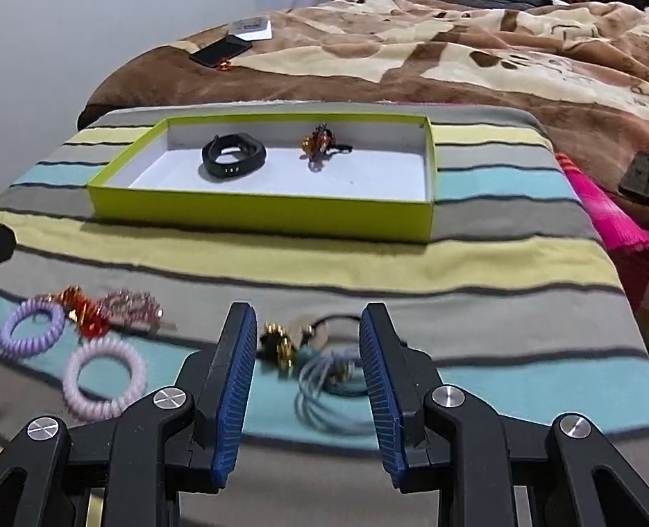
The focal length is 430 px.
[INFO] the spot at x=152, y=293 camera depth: 26 centimetres.
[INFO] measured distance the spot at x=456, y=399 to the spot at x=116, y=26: 184 centimetres.
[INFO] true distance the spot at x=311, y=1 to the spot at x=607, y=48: 197 centimetres.
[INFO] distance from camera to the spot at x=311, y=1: 225 centimetres.
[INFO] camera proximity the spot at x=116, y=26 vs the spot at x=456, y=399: The spot at x=456, y=399.
